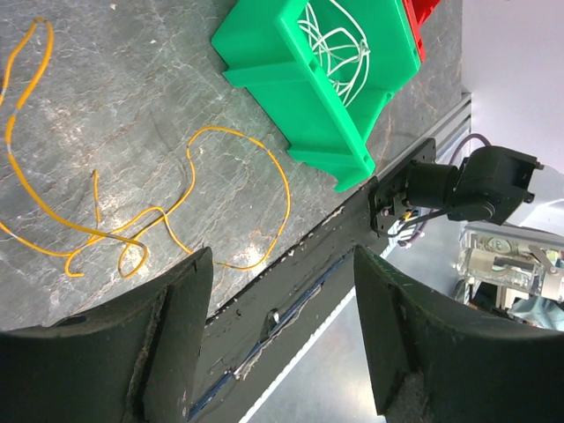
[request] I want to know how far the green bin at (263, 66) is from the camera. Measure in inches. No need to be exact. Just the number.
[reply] 8
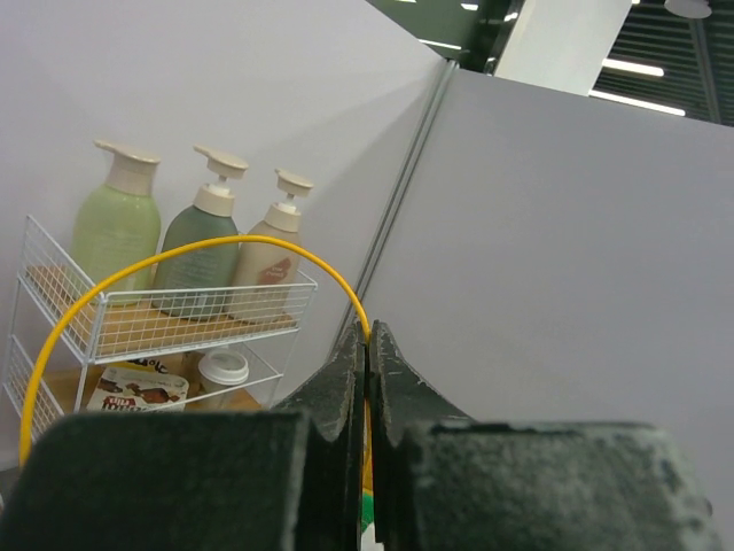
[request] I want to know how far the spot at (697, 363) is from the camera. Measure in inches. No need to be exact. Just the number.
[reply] 29
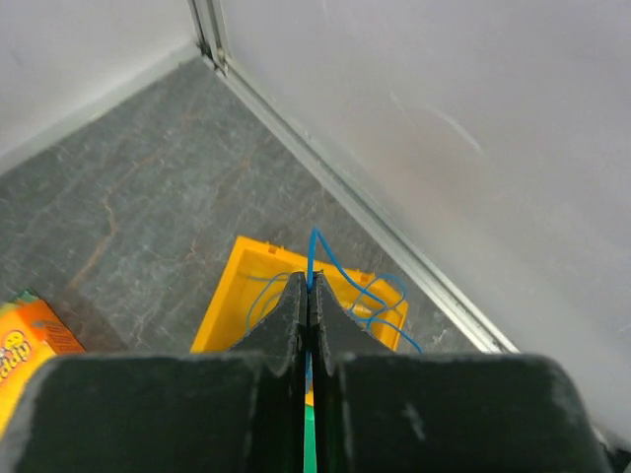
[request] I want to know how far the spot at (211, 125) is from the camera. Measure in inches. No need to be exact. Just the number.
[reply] 19
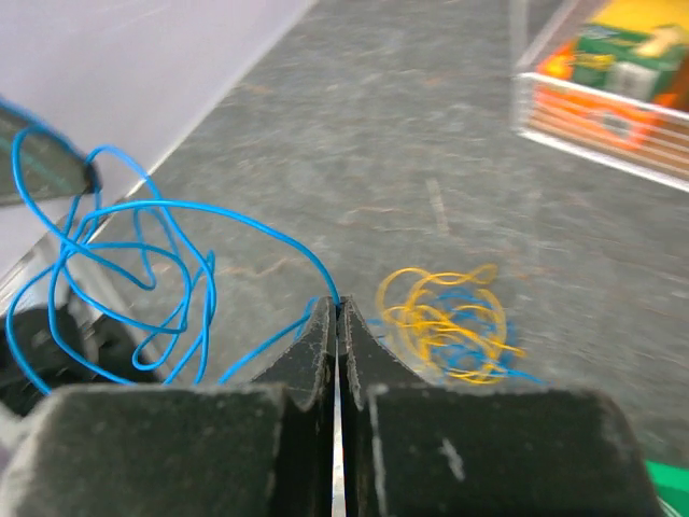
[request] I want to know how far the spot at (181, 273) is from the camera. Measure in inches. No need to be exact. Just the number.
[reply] 20
